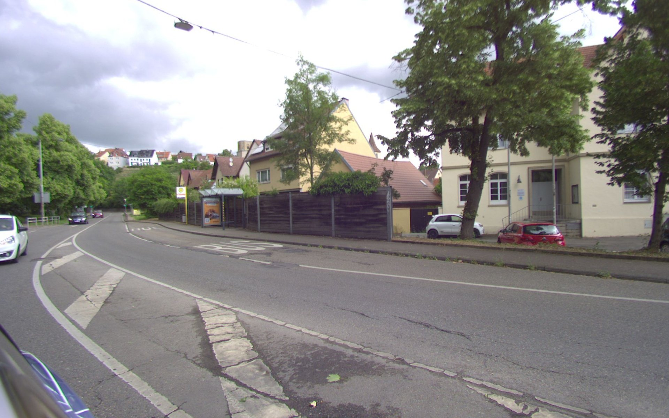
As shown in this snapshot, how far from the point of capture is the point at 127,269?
9.46 meters

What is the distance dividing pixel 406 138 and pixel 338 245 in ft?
18.6

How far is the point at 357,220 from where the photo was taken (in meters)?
14.4

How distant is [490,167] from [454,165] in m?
11.7

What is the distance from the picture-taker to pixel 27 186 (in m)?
35.8

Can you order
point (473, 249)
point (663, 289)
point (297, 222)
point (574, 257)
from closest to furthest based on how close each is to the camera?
point (663, 289), point (574, 257), point (473, 249), point (297, 222)

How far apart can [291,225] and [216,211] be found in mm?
11228

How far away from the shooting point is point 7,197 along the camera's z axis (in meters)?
34.1

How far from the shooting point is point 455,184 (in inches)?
966

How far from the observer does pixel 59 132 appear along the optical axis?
50.3 meters

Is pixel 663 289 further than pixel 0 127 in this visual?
No

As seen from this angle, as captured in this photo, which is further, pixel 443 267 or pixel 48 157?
pixel 48 157

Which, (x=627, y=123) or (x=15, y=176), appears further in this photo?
(x=15, y=176)

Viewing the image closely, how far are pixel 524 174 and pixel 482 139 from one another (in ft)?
39.3

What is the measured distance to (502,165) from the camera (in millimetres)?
23362

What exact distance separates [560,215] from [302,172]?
16863 mm

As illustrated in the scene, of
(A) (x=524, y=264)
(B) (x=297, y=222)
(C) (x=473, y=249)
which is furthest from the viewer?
(B) (x=297, y=222)

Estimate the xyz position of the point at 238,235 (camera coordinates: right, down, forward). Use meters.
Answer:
(-4.94, 1.45, 18.88)

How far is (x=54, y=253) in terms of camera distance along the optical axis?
13.3m

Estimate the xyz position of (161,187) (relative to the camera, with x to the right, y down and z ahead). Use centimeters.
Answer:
(-2349, -274, 4879)

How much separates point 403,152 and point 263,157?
77.6 feet

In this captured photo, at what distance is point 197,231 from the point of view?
24035mm

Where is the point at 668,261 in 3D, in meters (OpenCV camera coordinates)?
(7.57, 1.17, 7.76)
